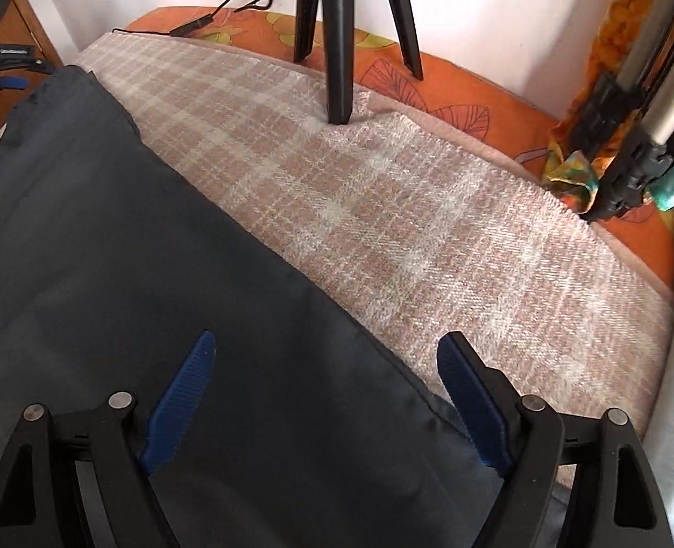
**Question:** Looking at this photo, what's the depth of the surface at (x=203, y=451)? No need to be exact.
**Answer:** Roughly 12 centimetres.

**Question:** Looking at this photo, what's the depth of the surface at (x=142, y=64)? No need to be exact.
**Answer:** Roughly 24 centimetres.

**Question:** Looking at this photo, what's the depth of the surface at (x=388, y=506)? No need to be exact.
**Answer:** Roughly 11 centimetres.

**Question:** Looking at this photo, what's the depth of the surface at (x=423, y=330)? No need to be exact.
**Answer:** Roughly 14 centimetres.

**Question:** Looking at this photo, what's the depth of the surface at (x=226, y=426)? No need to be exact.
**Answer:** Roughly 12 centimetres.

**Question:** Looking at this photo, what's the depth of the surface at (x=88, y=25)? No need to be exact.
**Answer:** Roughly 60 centimetres.

